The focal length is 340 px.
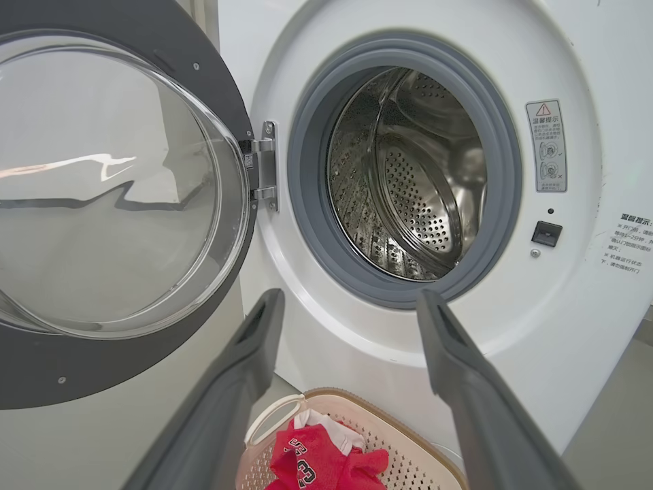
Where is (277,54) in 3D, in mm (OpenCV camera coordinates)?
(-67, -254, 440)

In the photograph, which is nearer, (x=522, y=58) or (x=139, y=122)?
(x=522, y=58)

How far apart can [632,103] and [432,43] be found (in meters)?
0.180

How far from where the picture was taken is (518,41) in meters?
0.274

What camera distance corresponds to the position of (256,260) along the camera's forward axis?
2.017ft

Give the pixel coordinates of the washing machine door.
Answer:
(74,177)

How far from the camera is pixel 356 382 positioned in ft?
1.731

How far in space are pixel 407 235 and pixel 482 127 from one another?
463 mm

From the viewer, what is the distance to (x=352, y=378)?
532mm

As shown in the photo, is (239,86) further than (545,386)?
Yes

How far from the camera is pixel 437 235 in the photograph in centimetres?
75.3

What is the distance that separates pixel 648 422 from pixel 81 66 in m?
1.084

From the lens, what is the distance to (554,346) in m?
0.316

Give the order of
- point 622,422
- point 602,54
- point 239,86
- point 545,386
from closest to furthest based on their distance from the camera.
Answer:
point 602,54, point 545,386, point 239,86, point 622,422

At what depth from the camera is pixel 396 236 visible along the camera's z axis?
0.770 m

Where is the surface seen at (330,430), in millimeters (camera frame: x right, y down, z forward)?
(5, 246, 439)

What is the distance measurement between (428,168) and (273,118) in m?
0.370

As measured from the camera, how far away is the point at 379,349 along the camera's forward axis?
0.488 meters
